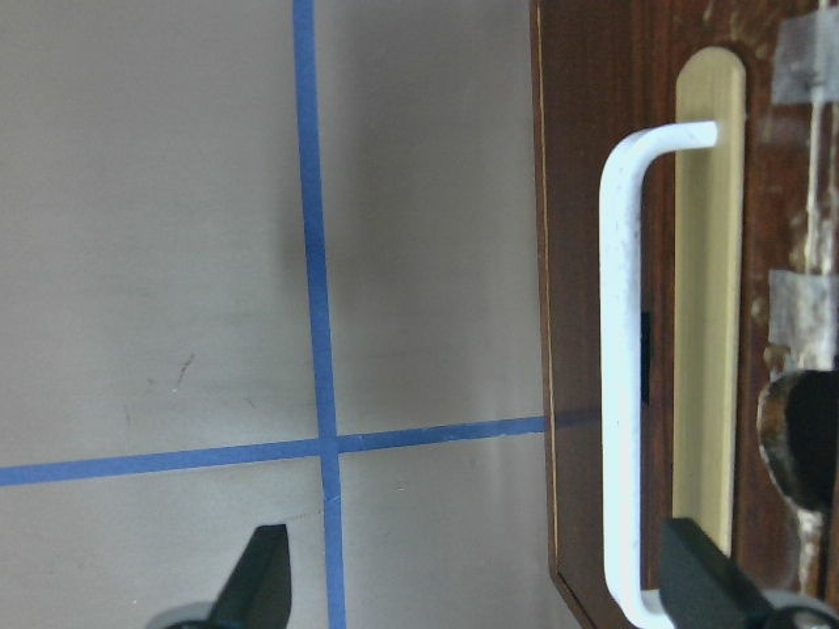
Query: Tell me the along-axis distance from the gripper's tips to the white handle.
Result: 28 millimeters.
Query: left or right of the gripper, the white handle?
Result: Right.
Query: by how far is the white handle above or below the gripper axis in the wrist cam image
Result: Up: 98 millimeters.
